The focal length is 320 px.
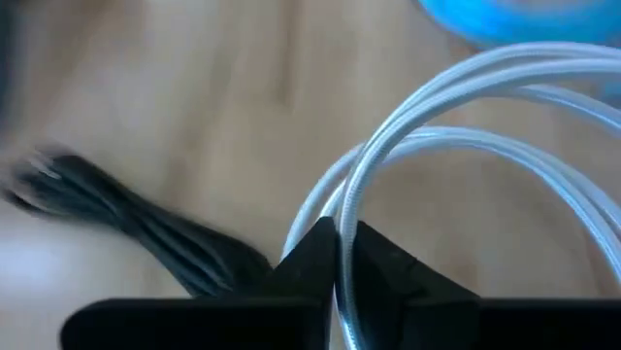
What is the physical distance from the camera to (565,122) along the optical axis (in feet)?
0.482

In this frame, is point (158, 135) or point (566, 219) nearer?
point (566, 219)

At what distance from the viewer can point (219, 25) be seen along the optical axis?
0.205 meters

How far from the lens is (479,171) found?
0.143m

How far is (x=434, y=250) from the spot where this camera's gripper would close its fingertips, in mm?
50

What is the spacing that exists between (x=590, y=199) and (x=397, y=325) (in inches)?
4.35

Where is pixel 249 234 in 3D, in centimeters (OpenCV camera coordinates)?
(-3.0, 2.7, 14.8)

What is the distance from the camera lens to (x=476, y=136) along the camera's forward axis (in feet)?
0.400

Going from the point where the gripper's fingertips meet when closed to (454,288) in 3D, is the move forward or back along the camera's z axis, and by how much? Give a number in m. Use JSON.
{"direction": "back", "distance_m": 0.048}

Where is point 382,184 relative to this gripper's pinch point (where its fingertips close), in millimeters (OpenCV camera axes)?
(23, -16, 40)

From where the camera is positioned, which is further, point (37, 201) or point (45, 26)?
point (45, 26)

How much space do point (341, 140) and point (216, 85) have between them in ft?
0.275

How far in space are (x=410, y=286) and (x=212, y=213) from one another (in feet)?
0.381

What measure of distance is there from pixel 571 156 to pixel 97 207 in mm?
222

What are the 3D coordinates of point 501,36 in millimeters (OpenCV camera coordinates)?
(97, -73, 161)

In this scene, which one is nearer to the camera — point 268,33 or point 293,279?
point 293,279

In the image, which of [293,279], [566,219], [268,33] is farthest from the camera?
[268,33]

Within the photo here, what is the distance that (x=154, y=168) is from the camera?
170 mm

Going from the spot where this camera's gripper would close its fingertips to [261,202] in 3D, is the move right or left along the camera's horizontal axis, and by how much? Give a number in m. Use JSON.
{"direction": "left", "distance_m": 0.035}

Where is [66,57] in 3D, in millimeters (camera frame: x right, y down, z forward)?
(-170, -83, 214)

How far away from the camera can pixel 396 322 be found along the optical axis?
0.061 metres

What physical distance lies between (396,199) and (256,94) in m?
0.097

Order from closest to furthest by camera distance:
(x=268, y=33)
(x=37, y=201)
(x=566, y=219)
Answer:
(x=566, y=219) < (x=37, y=201) < (x=268, y=33)

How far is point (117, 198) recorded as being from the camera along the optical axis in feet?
0.481

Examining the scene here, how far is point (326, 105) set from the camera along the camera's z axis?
0.559ft

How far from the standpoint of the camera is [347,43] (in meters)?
0.185
